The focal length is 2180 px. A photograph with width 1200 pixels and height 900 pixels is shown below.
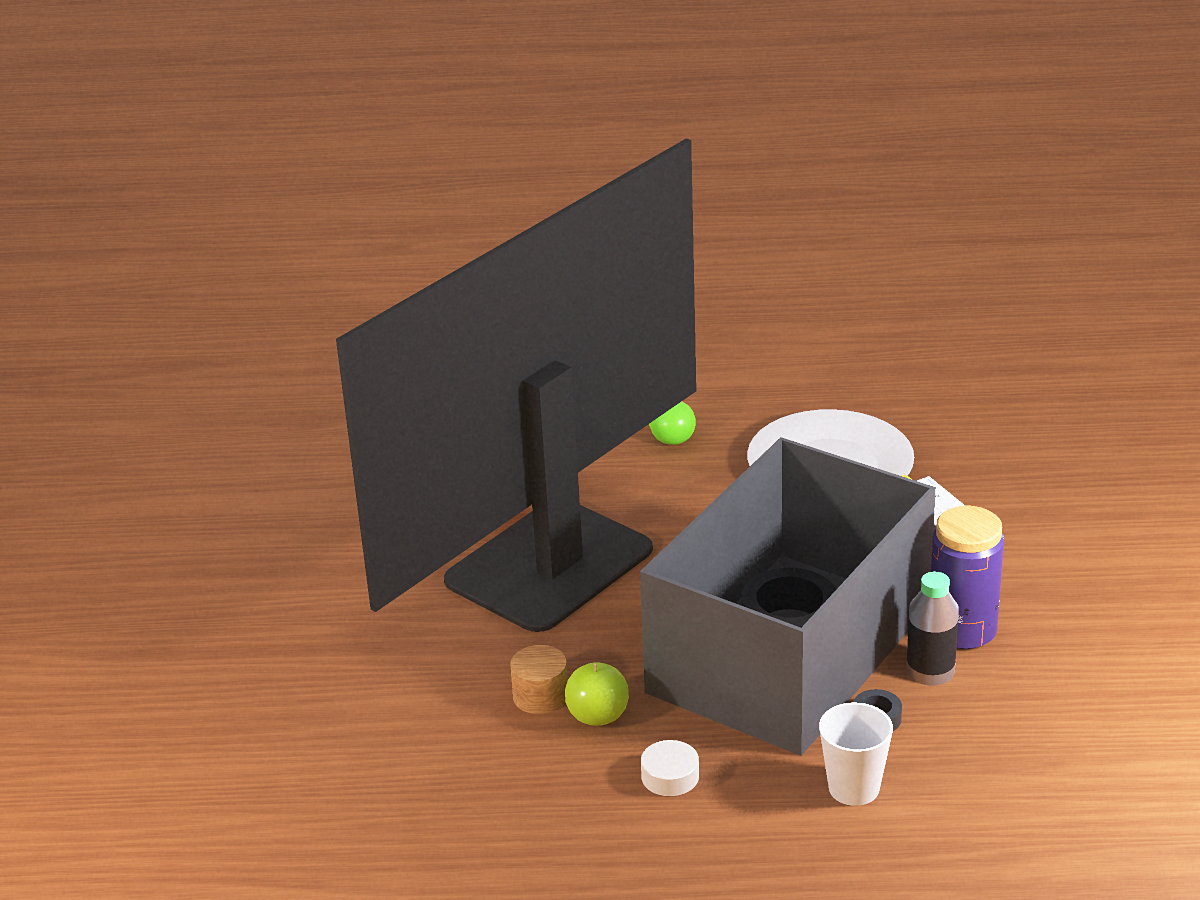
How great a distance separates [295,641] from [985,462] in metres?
0.90

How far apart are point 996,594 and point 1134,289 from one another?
2.775ft

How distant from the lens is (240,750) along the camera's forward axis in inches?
93.49

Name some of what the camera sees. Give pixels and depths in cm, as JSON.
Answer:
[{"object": "cylinder", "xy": [539, 679], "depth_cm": 237.9}, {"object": "monitor", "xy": [523, 399], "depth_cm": 246.7}]

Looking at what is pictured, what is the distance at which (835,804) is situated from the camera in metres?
2.27

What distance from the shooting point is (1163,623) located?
8.165 feet

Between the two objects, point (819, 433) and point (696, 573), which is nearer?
point (696, 573)

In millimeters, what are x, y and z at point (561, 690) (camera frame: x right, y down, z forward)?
(-42, 265, 2401)

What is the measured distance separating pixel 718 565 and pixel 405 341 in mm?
465

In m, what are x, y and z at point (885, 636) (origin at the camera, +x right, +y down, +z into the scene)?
(0.320, 0.209, 2.439)

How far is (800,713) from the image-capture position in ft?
7.54

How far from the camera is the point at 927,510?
2436 millimetres

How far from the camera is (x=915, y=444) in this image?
2.81m

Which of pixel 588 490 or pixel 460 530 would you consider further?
pixel 588 490

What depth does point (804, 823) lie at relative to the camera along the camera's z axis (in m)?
2.25

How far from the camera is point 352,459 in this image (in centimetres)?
228.4

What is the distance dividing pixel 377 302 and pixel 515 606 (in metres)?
0.77

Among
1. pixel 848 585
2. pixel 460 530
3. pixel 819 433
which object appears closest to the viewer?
pixel 848 585
